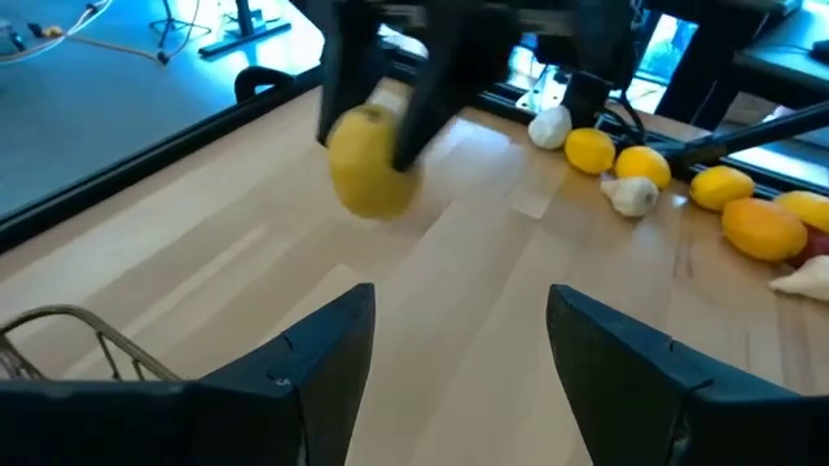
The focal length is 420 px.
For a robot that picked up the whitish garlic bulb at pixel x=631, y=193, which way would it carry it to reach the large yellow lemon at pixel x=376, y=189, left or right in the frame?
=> left
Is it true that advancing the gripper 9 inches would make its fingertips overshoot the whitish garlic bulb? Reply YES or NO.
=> NO
